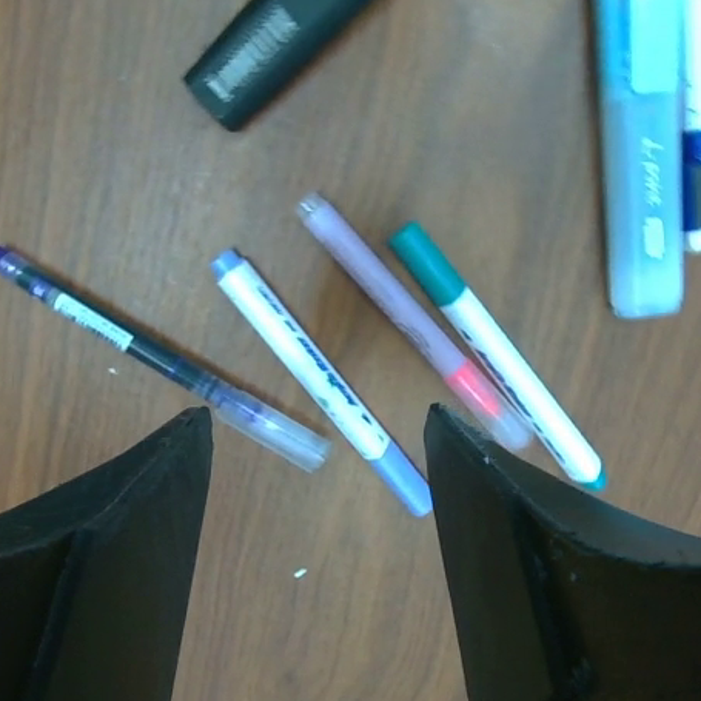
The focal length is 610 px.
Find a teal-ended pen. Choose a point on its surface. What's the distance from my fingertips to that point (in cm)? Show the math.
Where the fingertips would meet: at (316, 420), depth ≈ 14.9 cm
Teal-ended pen: at (418, 251), depth ≈ 20.7 cm
Ahead = object depth - fingertip depth = 20.7 - 14.9 = 5.8 cm
Right of the fingertips ≈ 3.4 cm
Down from the fingertips ≈ -5.0 cm
Total distance = √(ahead² + right² + down²) = √(5.8² + 3.4² + (-5.0)²) = 8.4 cm
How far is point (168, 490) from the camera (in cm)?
10.7
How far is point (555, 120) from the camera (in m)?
0.205
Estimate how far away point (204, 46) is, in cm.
20.2
